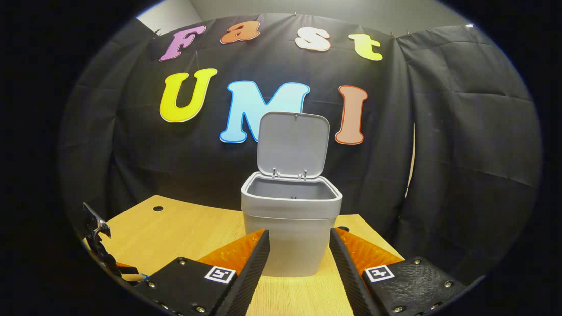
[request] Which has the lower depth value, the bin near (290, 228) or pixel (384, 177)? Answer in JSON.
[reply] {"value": "bin near (290, 228)"}
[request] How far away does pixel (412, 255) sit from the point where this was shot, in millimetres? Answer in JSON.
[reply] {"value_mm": 479}
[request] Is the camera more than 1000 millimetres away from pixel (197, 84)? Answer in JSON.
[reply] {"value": false}
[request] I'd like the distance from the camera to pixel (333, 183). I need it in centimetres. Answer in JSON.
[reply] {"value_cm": 71.7}
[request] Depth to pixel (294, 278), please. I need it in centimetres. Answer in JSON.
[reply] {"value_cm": 30.2}
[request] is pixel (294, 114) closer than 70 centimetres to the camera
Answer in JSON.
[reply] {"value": true}
